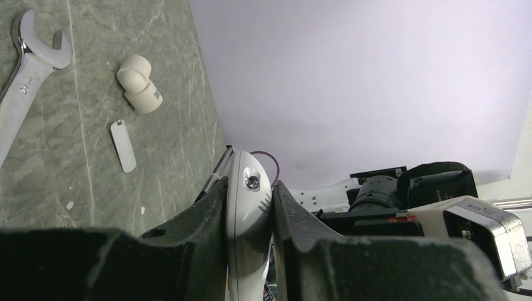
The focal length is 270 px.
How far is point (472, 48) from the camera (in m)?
0.674
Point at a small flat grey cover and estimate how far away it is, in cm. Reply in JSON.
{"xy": [124, 145], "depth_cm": 31.8}
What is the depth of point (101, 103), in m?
0.297
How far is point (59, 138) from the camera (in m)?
0.238
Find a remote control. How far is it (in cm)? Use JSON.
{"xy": [249, 207], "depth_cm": 10.6}
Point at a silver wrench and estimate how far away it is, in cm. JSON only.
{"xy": [24, 75], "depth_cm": 20.9}
